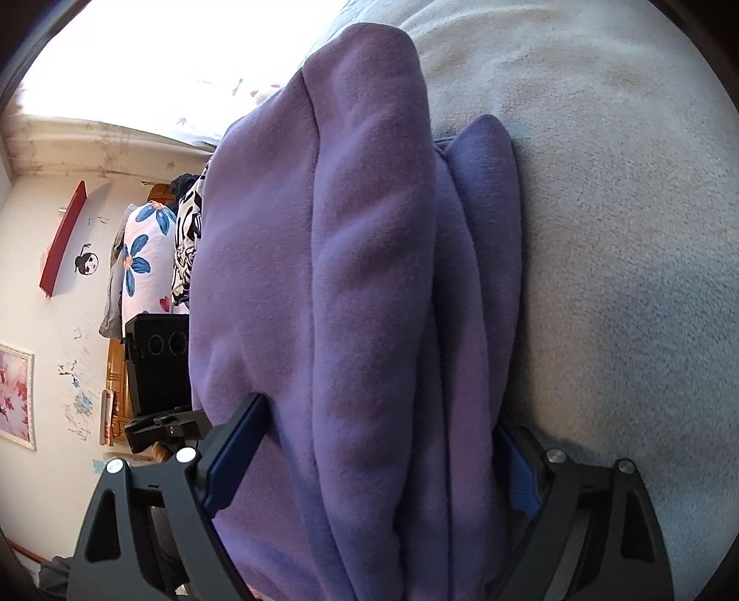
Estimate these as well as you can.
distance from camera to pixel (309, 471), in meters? That's 0.09 metres.
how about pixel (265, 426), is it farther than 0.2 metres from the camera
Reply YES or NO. NO
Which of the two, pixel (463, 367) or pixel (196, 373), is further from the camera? The farther one is pixel (196, 373).
